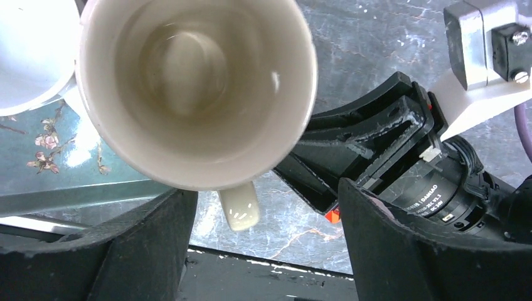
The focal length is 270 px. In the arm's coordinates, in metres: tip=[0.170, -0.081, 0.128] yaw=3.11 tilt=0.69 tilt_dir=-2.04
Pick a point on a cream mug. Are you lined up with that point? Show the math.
Cream mug: at (196, 72)
Where the gripper would land, going straight down: (225, 140)
Gap right in the image ≈ -0.023 m
Gap up in the image ≈ 0.062 m
Image right, in the arm's axes = (cos(yaw), sin(yaw)) = (cos(3.11), sin(3.11)) = (-1.000, 0.032)
Image up, in the arm's axes = (-sin(yaw), cos(yaw)) = (-0.032, -1.000)
Move = gap right × image right + gap up × image up = -0.023 × (-1.000, 0.032) + 0.062 × (-0.032, -1.000) = (0.021, -0.063) m
New position = tip + move = (0.170, -0.081) + (0.021, -0.063) = (0.191, -0.144) m
Distance to move = √(0.021² + (-0.063)²) = 0.066 m
Lined up (within 0.02 m)? 0.066 ≥ 0.02, so no
